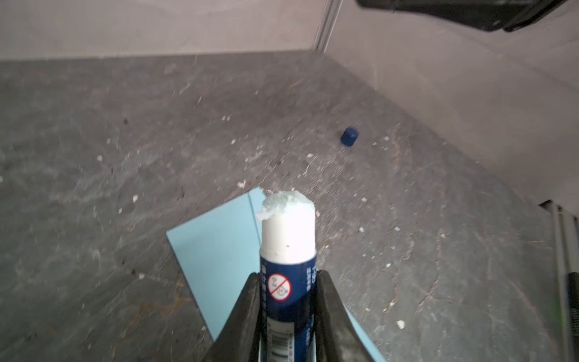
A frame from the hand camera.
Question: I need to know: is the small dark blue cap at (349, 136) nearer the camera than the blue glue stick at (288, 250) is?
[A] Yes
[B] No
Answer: [B] No

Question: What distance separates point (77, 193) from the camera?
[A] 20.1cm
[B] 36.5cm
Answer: [A] 20.1cm

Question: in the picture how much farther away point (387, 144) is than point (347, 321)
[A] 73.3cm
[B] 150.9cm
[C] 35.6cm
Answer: [C] 35.6cm

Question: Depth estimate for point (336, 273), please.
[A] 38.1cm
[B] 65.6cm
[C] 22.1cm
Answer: [C] 22.1cm

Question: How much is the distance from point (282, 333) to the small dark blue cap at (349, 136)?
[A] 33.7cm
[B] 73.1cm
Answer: [A] 33.7cm

